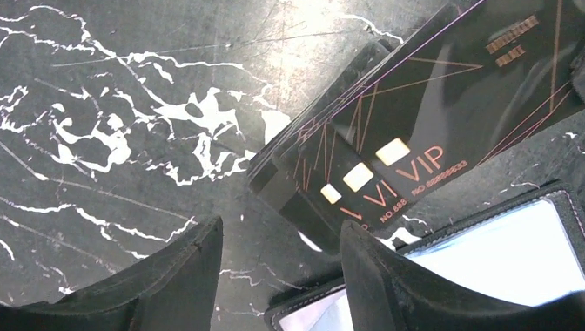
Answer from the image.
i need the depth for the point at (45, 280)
20.7 cm

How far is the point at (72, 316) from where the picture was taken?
4.6 cm

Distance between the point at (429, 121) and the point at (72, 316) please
12.8 cm

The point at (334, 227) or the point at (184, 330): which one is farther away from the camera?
The point at (334, 227)

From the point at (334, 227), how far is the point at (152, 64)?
11.6 cm

